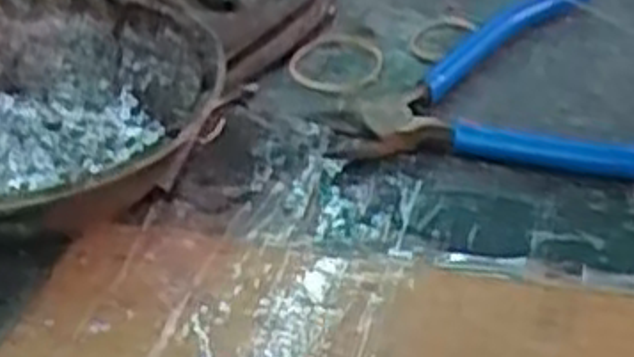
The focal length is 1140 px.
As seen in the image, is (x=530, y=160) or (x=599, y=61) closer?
(x=530, y=160)

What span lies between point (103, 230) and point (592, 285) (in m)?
0.16

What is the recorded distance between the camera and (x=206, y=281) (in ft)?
1.16

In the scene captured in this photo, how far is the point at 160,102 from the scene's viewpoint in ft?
1.36

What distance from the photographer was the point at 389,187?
391 millimetres

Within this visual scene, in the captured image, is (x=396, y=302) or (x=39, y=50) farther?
(x=39, y=50)

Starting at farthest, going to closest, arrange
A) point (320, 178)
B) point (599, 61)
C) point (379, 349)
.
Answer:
1. point (599, 61)
2. point (320, 178)
3. point (379, 349)

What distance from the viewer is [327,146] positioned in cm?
40.9

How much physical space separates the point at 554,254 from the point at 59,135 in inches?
7.02

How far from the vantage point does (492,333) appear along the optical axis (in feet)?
1.08

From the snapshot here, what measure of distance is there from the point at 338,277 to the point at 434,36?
0.16 meters

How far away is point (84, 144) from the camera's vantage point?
1.343 ft

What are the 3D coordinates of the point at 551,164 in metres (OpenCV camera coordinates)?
(0.081, -0.005, 0.391)

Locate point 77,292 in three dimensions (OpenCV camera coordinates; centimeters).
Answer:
(-7.2, 3.5, 35.3)

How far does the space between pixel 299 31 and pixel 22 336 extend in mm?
185

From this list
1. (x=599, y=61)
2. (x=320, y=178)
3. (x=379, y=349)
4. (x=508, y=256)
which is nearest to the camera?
(x=379, y=349)

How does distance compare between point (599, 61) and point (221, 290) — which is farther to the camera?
point (599, 61)

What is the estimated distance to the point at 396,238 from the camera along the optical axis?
37.1cm

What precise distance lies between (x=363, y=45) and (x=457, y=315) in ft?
0.55

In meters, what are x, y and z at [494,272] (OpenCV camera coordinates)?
(0.055, 0.029, 0.351)

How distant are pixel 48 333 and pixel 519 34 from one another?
229 mm

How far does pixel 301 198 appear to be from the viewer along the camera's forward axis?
39.0 centimetres

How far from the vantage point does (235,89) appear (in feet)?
1.44
